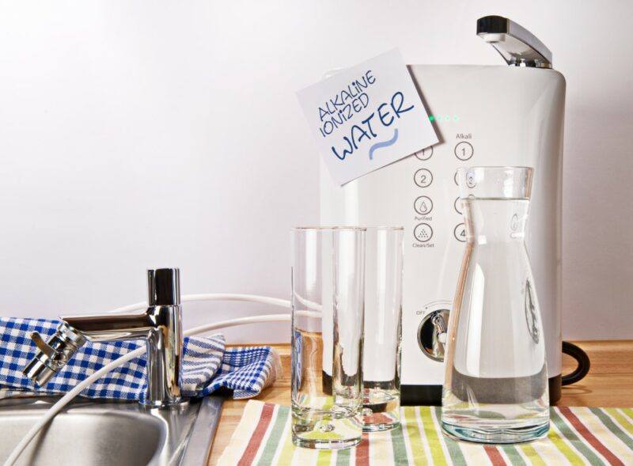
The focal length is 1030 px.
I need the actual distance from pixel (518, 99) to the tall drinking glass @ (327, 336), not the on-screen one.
Close to 326 mm.
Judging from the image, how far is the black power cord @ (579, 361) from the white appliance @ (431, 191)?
About 286 mm apart.
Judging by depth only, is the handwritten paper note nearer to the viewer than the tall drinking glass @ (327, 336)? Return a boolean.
False
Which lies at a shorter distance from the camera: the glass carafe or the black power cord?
The glass carafe, it seems.
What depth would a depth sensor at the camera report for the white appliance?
Its depth is about 1050 mm.
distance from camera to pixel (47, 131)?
That's 1311 mm.
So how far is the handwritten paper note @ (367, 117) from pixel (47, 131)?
It's about 462 mm.
